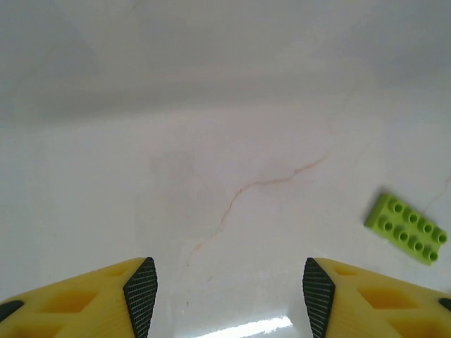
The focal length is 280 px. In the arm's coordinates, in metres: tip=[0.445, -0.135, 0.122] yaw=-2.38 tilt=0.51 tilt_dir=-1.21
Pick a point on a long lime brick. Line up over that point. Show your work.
Long lime brick: pixel (406, 229)
Where the gripper would land: (199, 222)
Offset right in the image ≈ 0.159 m
Offset up in the image ≈ -0.012 m
Image right, in the arm's axes = (cos(yaw), sin(yaw)) = (cos(-2.38), sin(-2.38)) = (-0.724, -0.690)
Image up, in the arm's axes = (-sin(yaw), cos(yaw)) = (0.690, -0.724)
Move = offset right · image right + offset up · image up = 0.159 · (-0.724, -0.690) + (-0.012) · (0.690, -0.724) = (-0.123, -0.101) m
New position = tip + move = (0.445, -0.135) + (-0.123, -0.101) = (0.322, -0.236) m
Distance to move = √((-0.123)² + (-0.101)²) = 0.159 m
Lined up to begin with (within 0.02 m)? 0.159 ≥ 0.02, so no
